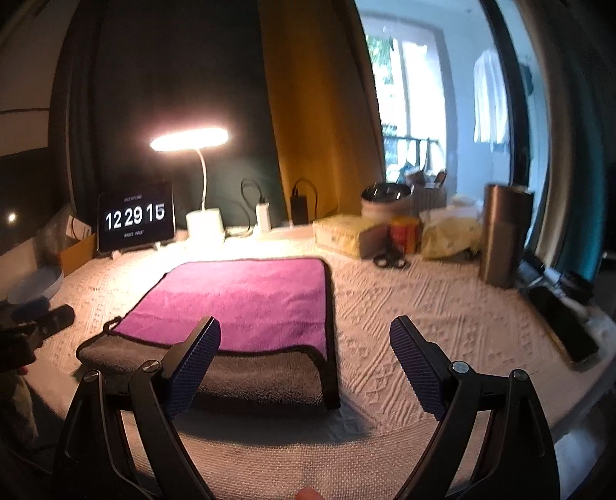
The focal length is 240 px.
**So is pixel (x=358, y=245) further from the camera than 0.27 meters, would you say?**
Yes

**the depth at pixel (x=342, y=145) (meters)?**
Depth: 0.510 meters.

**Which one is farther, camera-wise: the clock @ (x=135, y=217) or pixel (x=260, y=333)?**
That would be the clock @ (x=135, y=217).

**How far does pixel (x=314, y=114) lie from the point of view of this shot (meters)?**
Approximately 0.495 meters.

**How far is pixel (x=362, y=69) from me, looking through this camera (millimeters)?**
Somewhere near 428 millimeters.

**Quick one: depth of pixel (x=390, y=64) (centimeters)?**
About 177.3 centimeters from the camera.

